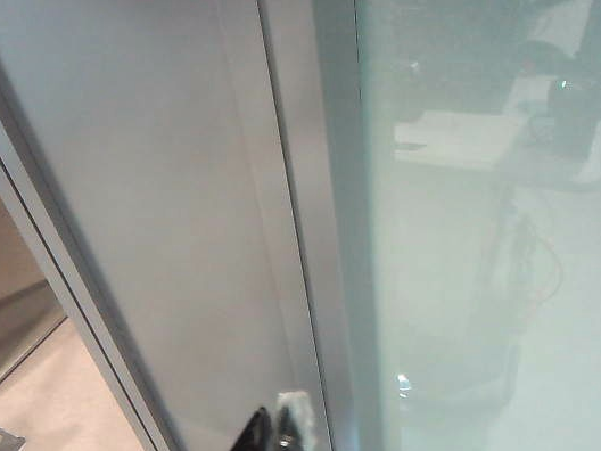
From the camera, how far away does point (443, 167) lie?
1.115 feet

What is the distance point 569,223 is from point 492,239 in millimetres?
51

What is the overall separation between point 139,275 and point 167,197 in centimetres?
10.8

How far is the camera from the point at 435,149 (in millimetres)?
334

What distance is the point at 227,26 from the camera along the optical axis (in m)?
0.296

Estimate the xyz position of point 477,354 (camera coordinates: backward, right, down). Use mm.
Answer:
(-428, 147, 108)

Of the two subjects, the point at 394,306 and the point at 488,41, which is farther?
the point at 394,306

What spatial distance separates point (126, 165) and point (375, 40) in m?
0.208

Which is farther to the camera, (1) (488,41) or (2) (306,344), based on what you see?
(2) (306,344)

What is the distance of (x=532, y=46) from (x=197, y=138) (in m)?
0.214

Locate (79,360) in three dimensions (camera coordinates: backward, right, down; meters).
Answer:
(-1.687, -0.698, 0.426)

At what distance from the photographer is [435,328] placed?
429 millimetres

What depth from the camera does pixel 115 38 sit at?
33.1cm

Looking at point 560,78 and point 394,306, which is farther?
point 394,306

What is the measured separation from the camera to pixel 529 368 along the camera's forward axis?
1.357 feet

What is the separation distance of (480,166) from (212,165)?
0.593ft

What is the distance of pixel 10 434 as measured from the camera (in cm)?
152.8

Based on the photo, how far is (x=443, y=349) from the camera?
439mm

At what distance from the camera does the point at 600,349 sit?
37.5cm

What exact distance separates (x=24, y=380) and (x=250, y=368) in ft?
4.820

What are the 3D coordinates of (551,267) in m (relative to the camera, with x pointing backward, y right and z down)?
(-0.351, 0.173, 0.029)
